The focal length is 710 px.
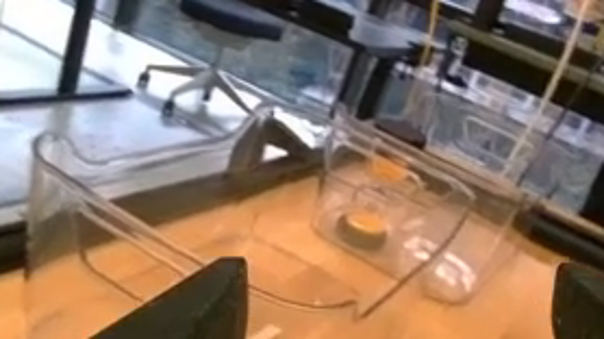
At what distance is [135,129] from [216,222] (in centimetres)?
275.5

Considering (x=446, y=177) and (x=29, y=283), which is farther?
(x=446, y=177)

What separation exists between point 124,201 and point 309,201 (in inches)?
8.05

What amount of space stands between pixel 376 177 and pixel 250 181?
112mm

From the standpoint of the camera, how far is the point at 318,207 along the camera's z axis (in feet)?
2.03

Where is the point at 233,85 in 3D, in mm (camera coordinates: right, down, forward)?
(-352, -434, 3666)

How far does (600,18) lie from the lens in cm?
147.0

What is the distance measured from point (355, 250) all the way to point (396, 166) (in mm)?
80

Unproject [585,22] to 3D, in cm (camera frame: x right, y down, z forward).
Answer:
(59.8, -30.9, 145.4)

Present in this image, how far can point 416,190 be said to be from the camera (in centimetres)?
56.9

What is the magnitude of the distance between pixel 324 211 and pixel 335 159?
0.05 meters

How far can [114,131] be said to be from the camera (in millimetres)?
3101

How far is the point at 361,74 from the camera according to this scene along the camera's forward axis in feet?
8.60

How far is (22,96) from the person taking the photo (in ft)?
9.97

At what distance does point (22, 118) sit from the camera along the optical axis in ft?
9.52

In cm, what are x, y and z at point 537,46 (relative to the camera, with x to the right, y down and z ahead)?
(44.5, -23.2, 130.6)

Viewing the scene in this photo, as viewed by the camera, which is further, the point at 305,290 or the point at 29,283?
the point at 305,290

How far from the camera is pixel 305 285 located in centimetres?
50.9

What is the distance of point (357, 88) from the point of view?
2674 millimetres

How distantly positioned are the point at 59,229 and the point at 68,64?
3.07 meters
